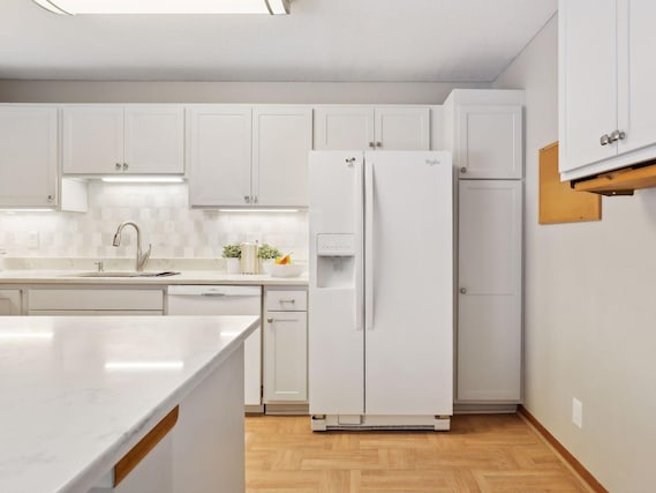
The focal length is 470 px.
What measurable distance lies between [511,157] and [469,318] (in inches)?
43.6

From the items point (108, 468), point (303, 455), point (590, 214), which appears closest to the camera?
point (108, 468)

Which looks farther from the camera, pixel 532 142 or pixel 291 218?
pixel 291 218

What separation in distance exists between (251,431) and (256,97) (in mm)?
2435

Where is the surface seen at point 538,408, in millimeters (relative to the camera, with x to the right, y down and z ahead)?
(1306, 999, 2896)

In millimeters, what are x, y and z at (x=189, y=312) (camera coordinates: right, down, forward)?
(-922, 439, 3192)

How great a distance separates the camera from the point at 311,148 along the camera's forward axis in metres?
3.43

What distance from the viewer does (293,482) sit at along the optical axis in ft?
7.75

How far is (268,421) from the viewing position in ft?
10.3

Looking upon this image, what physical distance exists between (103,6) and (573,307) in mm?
2734

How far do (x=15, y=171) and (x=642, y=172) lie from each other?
3857 mm

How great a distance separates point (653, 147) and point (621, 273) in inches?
36.5

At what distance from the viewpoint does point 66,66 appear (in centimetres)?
350

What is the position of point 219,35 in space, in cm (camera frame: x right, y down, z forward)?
(-66, -129, 292)

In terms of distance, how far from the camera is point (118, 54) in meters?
3.26

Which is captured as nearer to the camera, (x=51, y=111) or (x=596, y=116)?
(x=596, y=116)

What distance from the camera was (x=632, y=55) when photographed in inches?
52.1

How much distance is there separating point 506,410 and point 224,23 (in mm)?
3062

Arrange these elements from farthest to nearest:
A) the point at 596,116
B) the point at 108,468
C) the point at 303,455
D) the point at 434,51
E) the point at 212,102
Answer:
the point at 212,102 > the point at 434,51 > the point at 303,455 > the point at 596,116 > the point at 108,468

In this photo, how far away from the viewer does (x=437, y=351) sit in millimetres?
2914

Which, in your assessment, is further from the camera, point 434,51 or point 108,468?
point 434,51

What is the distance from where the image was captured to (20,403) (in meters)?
0.75

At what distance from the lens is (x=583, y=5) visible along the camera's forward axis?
158 centimetres
